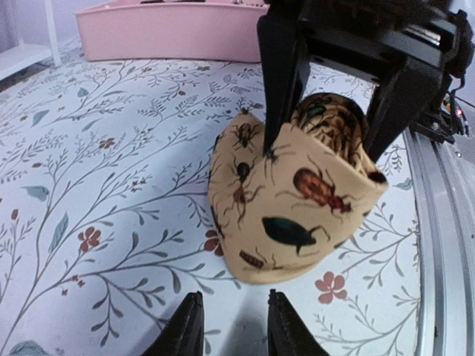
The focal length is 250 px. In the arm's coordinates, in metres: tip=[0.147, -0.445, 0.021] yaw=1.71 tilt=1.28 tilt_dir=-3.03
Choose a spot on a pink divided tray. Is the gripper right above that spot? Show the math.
Pink divided tray: pixel (215, 30)
Spot straight below the gripper: (233, 312)
Offset right in the picture ~ -0.031 m
Offset up in the picture ~ 0.317 m
Picture right, in the arm's axes = (cos(yaw), sin(yaw)) = (cos(1.71), sin(1.71)) = (-0.139, 0.990)
Picture up, in the arm's axes = (-sin(yaw), cos(yaw)) = (-0.990, -0.139)
Move = offset right * picture right + offset up * picture up = -0.031 * (-0.139, 0.990) + 0.317 * (-0.990, -0.139) = (-0.310, -0.075) m
Goal = tip + move = (0.147, -0.445) + (-0.310, -0.075) = (-0.163, -0.520) m
Length of the move = sqrt((-0.310)**2 + (-0.075)**2) = 0.319 m
Lined up (within 0.02 m)? 0.319 >= 0.02, so no
